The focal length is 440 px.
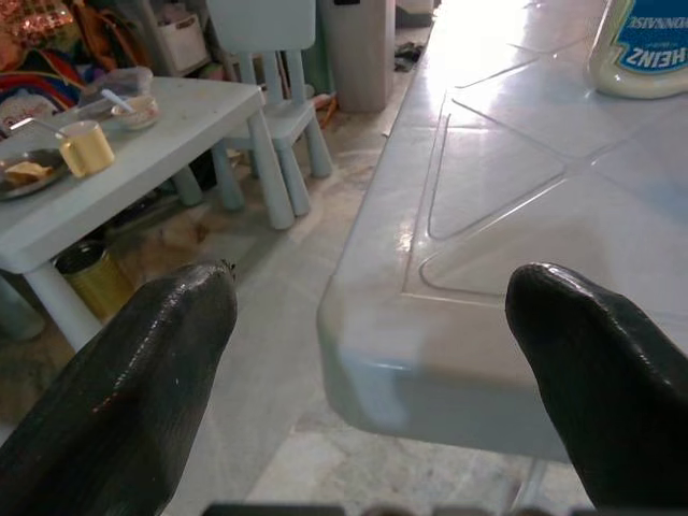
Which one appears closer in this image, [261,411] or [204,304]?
[204,304]

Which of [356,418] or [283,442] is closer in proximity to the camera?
[356,418]

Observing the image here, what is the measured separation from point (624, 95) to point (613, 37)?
0.108ft

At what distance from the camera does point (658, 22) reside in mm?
225

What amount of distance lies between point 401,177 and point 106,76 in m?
1.169

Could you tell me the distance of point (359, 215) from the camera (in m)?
0.195

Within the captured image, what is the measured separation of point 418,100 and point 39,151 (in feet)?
2.933

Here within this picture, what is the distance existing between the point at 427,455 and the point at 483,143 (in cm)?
77.2

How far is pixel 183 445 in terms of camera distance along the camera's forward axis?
0.251 feet

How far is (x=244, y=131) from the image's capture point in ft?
3.897

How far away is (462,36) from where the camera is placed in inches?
15.24

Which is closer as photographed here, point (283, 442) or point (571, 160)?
point (571, 160)

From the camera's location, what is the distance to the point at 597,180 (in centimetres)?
20.3

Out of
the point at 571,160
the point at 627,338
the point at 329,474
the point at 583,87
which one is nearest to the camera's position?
the point at 627,338

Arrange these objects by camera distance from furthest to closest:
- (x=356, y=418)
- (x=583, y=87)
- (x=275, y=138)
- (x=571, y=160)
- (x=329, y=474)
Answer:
(x=275, y=138)
(x=329, y=474)
(x=583, y=87)
(x=571, y=160)
(x=356, y=418)

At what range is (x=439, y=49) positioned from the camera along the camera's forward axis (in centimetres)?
36.3

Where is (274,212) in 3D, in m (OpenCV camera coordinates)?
(-0.214, -0.132, 1.314)

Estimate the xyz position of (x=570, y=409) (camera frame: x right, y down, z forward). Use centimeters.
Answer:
(4.1, 2.8, 8.0)

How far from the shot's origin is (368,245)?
0.594 feet

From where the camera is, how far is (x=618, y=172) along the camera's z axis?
0.206 meters

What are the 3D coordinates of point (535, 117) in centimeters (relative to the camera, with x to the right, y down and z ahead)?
(11.0, -8.1, 25.4)

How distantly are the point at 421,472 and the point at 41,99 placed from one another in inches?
49.94

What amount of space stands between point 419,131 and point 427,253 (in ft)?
0.340
